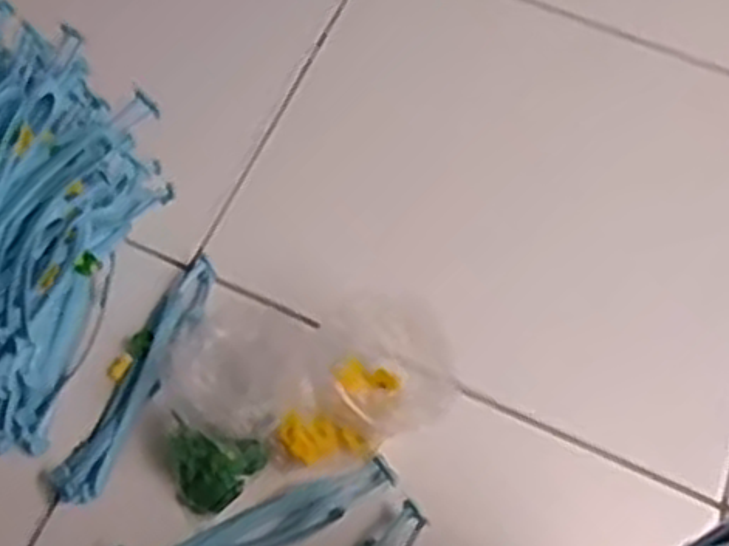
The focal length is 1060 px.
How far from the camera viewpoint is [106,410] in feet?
2.291

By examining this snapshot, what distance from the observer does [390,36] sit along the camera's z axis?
3.105 ft

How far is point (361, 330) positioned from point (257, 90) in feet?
0.780

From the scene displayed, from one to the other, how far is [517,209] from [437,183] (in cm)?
7.2

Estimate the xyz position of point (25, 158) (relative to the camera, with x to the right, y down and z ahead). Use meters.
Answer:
(-0.213, -0.072, 0.643)

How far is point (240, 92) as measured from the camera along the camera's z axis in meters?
0.849

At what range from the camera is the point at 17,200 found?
0.642m

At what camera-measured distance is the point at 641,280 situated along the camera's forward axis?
0.915 meters

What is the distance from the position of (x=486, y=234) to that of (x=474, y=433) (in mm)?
234

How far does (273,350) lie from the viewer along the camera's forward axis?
722mm

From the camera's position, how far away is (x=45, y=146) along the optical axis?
2.156 ft

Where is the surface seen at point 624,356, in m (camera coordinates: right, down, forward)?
(0.196, 0.064, 0.883)

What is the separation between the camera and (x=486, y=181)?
94.2cm

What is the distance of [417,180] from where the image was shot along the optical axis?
91.9 centimetres

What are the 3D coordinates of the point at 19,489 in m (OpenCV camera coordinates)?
(-0.219, 0.138, 0.654)

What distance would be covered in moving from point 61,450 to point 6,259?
13.7 cm
